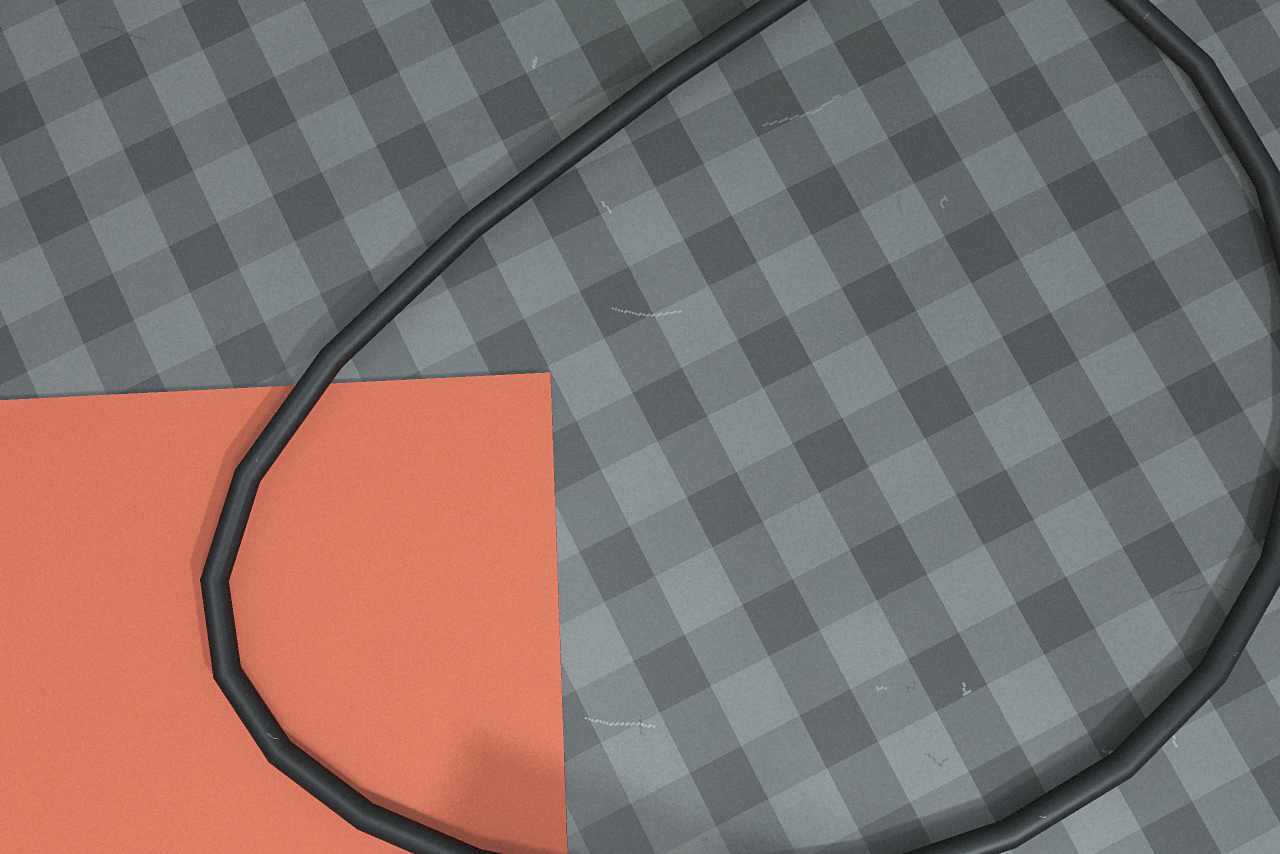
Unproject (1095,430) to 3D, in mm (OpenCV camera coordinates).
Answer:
(79, 1, 248)

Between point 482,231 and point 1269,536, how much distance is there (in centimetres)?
14.3

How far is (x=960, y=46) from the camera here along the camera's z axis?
0.26 metres

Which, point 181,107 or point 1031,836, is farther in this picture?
point 181,107

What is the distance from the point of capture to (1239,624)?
23.6cm

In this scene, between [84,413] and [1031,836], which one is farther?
[84,413]

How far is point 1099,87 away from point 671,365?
93 mm

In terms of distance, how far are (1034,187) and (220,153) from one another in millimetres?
147

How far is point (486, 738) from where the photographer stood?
0.24 m

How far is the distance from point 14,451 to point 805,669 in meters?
0.14

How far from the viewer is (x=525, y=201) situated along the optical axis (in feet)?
0.83

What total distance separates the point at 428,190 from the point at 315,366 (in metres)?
0.04

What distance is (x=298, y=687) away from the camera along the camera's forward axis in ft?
0.80

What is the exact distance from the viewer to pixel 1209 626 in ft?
0.79

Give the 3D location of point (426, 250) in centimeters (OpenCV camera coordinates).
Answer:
(-3.7, -3.1, 25.2)

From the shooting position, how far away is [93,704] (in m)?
0.24

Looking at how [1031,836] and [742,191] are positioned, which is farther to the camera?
[742,191]

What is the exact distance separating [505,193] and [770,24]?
5.7 centimetres

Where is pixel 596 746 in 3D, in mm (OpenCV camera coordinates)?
(-7, 53, 241)

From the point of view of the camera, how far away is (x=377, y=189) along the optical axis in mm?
259

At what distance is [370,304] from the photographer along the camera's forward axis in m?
0.25
